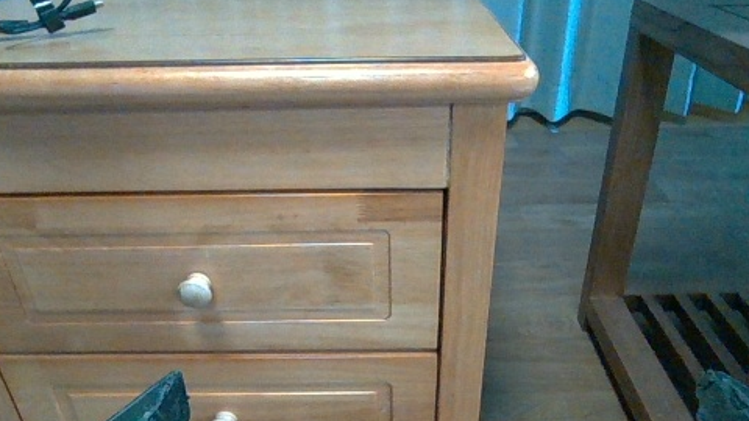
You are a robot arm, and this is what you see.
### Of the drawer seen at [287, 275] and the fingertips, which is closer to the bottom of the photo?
the fingertips

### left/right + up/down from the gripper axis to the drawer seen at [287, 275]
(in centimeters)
8.0 centimeters left; 18.5 centimeters down

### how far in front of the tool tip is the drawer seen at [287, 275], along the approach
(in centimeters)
approximately 32.4 centimeters

